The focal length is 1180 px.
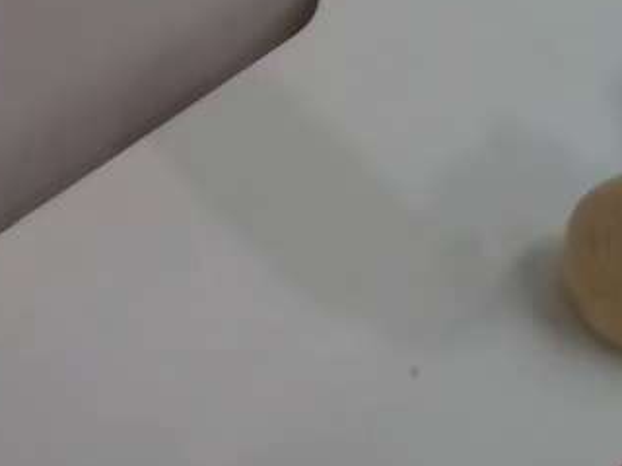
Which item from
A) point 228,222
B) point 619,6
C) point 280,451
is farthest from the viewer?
point 619,6

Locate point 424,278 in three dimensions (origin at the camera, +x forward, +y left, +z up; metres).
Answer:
(0.420, -0.040, -0.016)

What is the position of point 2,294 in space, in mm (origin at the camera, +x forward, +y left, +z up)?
(391, 103, -21)

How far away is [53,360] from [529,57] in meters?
0.248

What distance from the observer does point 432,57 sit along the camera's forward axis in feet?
1.645

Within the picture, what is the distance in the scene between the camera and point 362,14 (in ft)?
1.687

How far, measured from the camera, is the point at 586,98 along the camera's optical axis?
496 mm

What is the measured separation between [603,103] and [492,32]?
0.188 ft

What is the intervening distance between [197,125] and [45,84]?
6.4 centimetres

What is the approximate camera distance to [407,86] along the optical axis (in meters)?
0.487

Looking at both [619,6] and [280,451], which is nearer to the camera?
[280,451]

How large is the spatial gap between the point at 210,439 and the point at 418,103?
0.180 metres

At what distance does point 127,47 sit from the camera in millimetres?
448

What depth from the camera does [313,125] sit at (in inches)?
18.31

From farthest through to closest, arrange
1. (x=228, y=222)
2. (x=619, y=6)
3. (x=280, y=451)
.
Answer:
(x=619, y=6), (x=228, y=222), (x=280, y=451)

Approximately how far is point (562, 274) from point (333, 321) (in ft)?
0.286

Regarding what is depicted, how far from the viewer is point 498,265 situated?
1.408 feet

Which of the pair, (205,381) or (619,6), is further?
(619,6)

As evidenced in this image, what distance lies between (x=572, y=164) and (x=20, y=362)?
0.740ft

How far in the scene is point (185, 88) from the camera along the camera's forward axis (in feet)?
1.632

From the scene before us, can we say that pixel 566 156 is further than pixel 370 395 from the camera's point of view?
Yes

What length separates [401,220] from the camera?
1.435ft

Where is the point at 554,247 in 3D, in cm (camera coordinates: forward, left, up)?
(43.9, -8.7, -0.5)
